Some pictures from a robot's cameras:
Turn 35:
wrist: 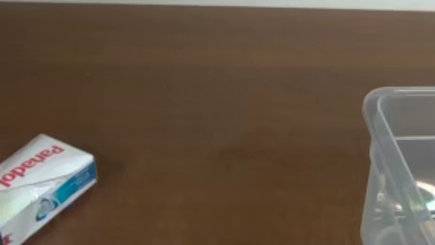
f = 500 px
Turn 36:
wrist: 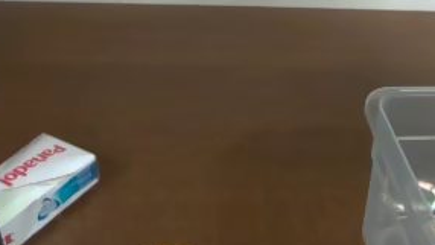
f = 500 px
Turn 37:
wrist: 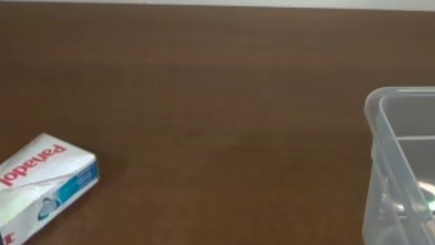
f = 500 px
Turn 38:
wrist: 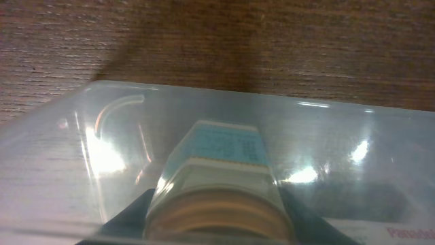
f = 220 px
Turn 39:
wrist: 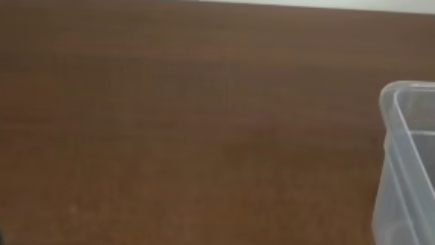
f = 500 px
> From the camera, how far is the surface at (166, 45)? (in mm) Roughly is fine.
531 mm
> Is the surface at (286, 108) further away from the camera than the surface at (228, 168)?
Yes
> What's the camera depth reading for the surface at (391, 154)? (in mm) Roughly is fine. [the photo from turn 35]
242 mm
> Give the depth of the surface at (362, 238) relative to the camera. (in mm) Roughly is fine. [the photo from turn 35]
318 mm
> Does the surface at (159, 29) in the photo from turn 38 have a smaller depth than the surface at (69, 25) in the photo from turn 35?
Yes
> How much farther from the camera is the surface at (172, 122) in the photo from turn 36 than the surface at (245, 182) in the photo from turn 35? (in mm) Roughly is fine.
60 mm
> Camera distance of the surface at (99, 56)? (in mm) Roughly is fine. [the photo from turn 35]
519 mm
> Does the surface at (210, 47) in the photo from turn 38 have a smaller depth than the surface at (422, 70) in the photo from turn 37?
Yes
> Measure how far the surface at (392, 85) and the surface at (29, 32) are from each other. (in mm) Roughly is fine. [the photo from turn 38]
152 mm
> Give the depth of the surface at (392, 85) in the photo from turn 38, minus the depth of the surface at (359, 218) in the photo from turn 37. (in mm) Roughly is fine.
-242 mm
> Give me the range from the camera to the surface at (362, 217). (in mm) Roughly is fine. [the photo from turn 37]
336 mm
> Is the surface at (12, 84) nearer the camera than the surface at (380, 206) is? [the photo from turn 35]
No
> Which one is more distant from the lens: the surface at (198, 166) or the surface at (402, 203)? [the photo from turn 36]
The surface at (198, 166)
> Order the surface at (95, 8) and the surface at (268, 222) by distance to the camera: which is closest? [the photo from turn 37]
The surface at (268, 222)
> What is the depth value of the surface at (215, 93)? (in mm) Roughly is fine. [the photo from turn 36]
461 mm
